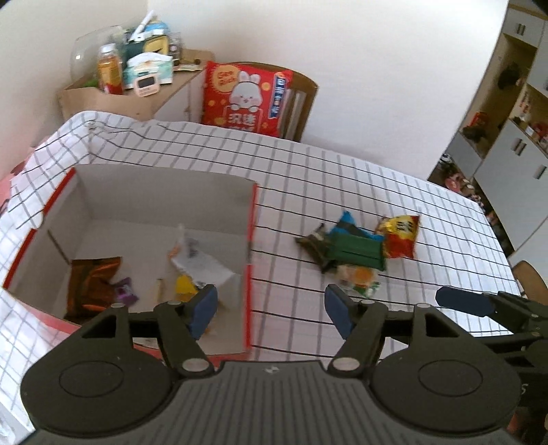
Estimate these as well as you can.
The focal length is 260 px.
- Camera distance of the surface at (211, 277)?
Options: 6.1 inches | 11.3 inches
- 11.3 inches
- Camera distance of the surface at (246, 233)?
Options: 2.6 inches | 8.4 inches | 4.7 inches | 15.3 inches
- 15.3 inches
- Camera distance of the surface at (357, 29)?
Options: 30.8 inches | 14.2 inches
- 30.8 inches
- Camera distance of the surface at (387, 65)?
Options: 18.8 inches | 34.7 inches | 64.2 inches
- 34.7 inches
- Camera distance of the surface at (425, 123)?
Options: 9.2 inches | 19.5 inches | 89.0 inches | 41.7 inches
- 41.7 inches
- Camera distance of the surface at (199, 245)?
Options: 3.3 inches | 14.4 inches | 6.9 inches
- 14.4 inches
